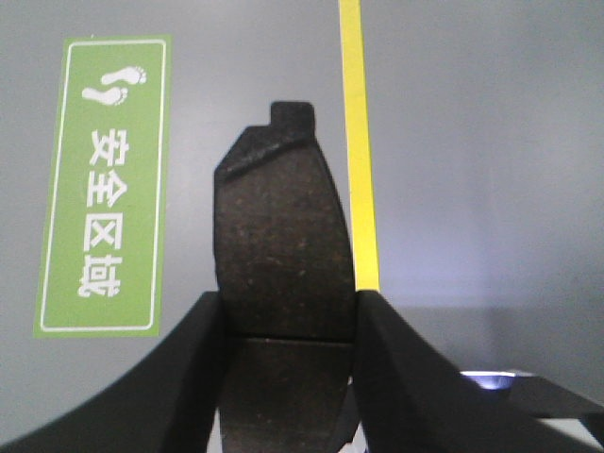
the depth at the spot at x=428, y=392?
about 3.4in
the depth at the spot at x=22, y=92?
about 49.1in
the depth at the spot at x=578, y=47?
about 46.4in
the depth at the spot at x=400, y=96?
about 46.6in
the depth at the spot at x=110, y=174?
about 46.0in
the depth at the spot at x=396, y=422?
about 3.6in
